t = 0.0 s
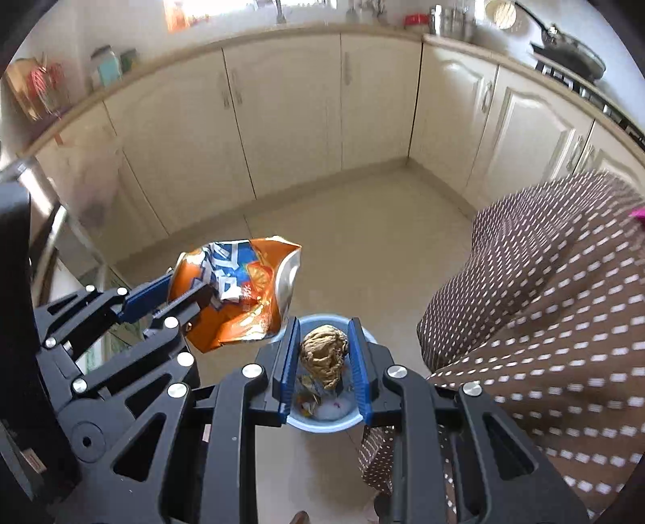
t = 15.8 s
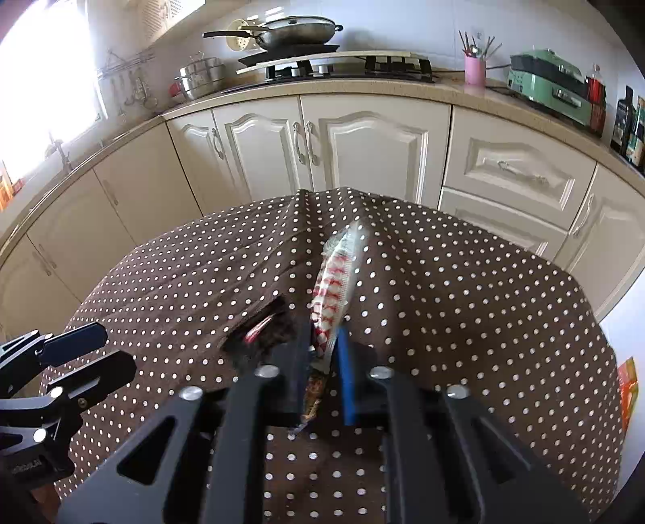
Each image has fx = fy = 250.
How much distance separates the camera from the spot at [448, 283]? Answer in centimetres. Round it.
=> 16
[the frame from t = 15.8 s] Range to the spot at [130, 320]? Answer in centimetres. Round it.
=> 17
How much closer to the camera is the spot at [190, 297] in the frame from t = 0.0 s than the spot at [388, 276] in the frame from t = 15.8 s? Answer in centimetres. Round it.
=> 3
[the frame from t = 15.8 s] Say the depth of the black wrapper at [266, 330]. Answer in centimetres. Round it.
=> 15
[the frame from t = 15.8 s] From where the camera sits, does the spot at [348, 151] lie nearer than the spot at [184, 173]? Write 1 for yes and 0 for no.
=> 1
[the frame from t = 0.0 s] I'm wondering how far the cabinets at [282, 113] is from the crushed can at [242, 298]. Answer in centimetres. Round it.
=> 87
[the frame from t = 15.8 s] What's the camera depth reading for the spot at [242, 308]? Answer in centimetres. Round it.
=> 17
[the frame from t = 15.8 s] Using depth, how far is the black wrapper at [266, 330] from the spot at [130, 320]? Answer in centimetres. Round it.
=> 14
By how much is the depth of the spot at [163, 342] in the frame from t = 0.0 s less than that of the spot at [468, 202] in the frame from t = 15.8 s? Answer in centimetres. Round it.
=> 47
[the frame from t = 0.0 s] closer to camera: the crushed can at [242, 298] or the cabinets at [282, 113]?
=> crushed can
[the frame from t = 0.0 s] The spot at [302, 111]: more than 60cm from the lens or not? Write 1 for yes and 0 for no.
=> 1
